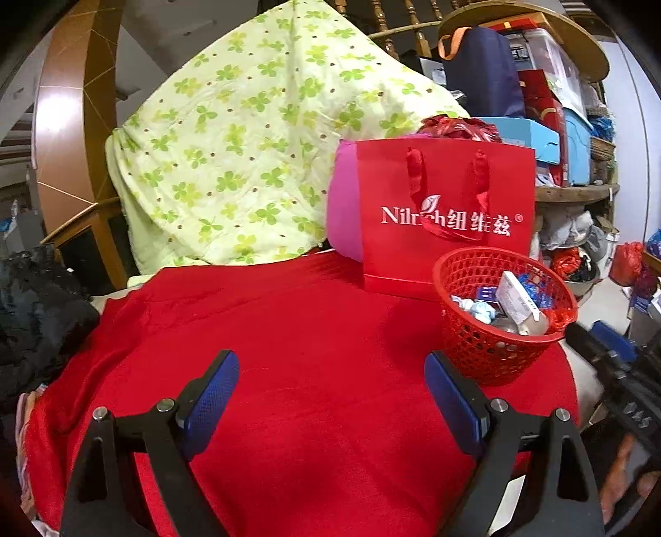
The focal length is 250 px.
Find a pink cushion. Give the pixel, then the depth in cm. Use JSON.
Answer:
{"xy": [343, 207], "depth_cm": 70.6}

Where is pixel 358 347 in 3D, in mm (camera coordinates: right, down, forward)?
(50, 112, 433)

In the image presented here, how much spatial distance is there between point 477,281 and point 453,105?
0.562 meters

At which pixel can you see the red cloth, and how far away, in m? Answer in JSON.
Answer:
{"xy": [310, 322], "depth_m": 0.517}

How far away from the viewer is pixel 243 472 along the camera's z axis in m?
0.248

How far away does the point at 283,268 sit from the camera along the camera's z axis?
81.0 centimetres

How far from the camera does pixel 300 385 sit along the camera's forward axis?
37.6 cm

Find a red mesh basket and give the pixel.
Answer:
(496, 355)

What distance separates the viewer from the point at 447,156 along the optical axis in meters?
0.371

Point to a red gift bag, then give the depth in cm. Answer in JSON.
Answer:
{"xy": [446, 215], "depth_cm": 42.8}

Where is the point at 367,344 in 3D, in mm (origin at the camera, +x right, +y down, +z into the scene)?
(65, 107, 434)

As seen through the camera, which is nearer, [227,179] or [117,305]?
[117,305]

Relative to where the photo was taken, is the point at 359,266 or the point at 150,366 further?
the point at 359,266

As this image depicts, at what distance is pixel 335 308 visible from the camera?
54.4 cm

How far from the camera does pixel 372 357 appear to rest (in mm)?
405

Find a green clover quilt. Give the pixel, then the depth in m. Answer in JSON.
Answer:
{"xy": [248, 145], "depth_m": 0.938}

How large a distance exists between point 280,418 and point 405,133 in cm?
73.4

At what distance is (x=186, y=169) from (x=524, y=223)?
1168mm

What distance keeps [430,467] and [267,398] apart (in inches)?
10.15

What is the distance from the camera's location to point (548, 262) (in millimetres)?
938

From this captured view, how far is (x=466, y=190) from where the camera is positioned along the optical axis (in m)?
0.385

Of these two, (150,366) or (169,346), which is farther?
(169,346)
